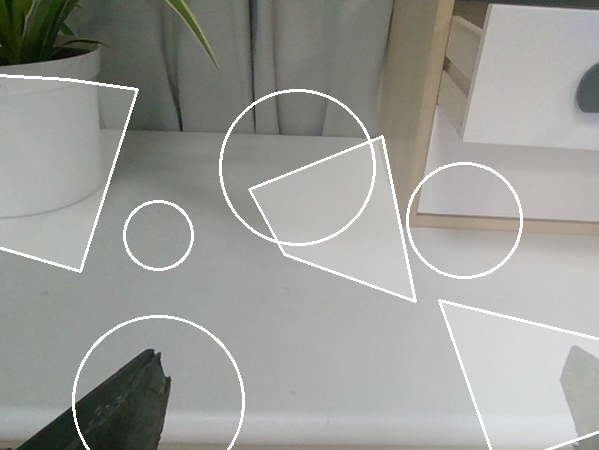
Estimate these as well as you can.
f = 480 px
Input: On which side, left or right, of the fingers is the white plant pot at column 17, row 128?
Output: left
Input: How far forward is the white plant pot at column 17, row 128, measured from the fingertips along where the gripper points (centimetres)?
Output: 32.5 cm
